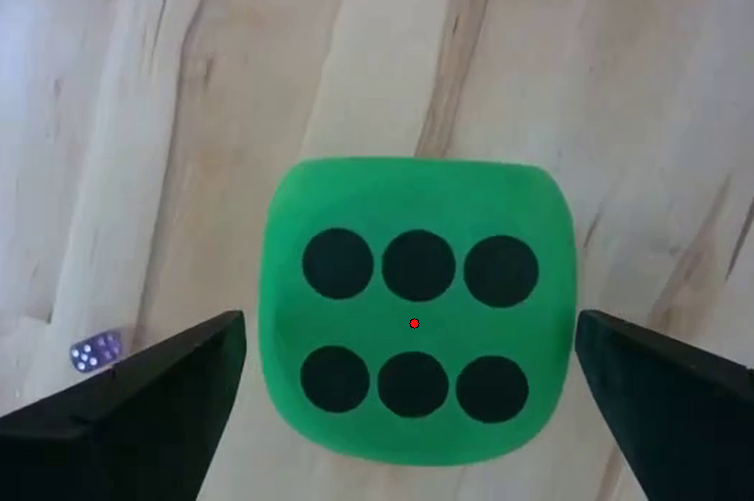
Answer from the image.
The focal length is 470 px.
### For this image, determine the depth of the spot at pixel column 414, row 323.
11 cm from the camera.

